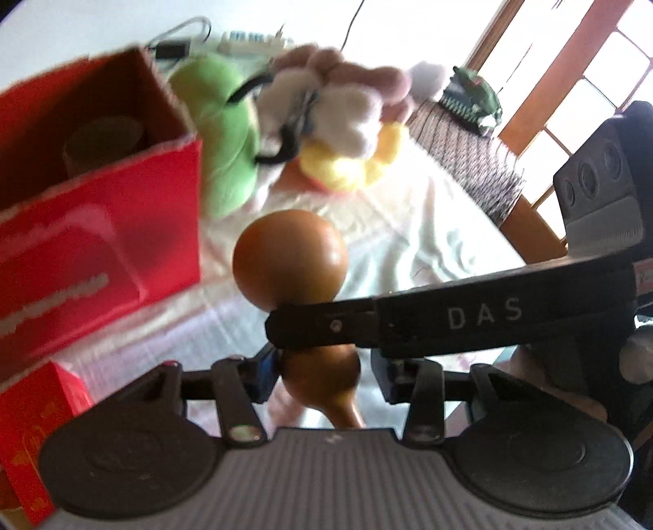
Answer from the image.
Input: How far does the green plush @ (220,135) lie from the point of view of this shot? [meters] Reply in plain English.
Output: The green plush @ (220,135) has a depth from the camera of 0.170 m.
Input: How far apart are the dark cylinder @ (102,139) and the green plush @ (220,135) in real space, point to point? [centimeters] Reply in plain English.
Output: The dark cylinder @ (102,139) and the green plush @ (220,135) sit about 15.4 cm from each other.
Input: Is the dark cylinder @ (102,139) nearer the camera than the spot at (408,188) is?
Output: yes
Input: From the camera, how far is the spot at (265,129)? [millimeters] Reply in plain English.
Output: In camera coordinates, the spot at (265,129) has a depth of 229 mm.
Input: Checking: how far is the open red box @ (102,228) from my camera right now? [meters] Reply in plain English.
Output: The open red box @ (102,228) sits 0.118 m from the camera.
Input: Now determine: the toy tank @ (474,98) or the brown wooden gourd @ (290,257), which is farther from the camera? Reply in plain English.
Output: Comparing how far the toy tank @ (474,98) and the brown wooden gourd @ (290,257) are from the camera, the farther is the toy tank.
